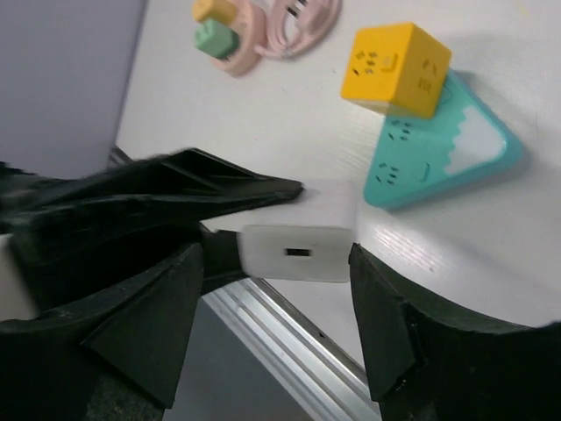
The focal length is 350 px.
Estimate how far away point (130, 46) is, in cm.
70.4
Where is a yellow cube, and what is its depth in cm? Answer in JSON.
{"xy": [398, 66], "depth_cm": 25.5}
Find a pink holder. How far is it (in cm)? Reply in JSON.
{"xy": [250, 22], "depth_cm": 45.2}
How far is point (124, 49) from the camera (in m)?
0.700
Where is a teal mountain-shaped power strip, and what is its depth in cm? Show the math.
Pixel: (425, 157)
Endpoints: (368, 202), (490, 111)
Apparent size = sqrt((490 - 368)^2 + (202 - 111)^2) = 152 px
True size: about 12.8 cm
Depth = focal length * true size / apparent size = 350 * 12.8 / 152 = 29.5 cm
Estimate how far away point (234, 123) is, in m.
0.516
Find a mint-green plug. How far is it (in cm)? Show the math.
Pixel: (216, 39)
Endpoints: (209, 54), (224, 25)
Apparent size = sqrt((224 - 209)^2 + (54 - 25)^2) = 33 px
True size: about 4.3 cm
Depth = focal length * true size / apparent size = 350 * 4.3 / 33 = 45.6 cm
